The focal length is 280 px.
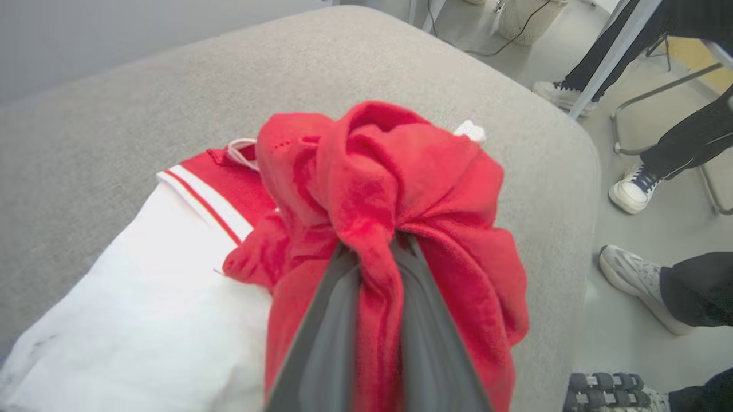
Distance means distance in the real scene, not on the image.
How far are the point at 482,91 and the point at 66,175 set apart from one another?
1.483 ft

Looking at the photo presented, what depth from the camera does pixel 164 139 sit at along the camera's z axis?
0.664ft

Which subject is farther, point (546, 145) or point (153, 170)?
point (546, 145)

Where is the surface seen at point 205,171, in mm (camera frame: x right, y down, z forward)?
(-105, -16, 184)

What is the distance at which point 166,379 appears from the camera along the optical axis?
0.402 feet

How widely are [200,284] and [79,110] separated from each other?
17.7 centimetres

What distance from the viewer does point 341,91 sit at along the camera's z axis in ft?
0.983

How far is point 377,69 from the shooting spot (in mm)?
357

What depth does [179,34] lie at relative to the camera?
1.539 feet

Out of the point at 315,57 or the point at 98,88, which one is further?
the point at 315,57

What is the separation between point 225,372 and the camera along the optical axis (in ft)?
0.424

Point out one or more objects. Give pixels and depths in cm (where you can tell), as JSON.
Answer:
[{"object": "garment", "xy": [389, 170]}, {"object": "white sleeve", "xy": [143, 321], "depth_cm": 13.3}]

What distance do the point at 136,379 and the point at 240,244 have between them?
0.245ft

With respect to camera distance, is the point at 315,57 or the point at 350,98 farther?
the point at 315,57

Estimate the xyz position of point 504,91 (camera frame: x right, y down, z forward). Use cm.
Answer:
(21.1, -16.1, 42.2)

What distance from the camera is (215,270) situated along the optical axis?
0.507 feet

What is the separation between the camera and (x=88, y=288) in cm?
13.4

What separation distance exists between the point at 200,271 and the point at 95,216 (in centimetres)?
7.2
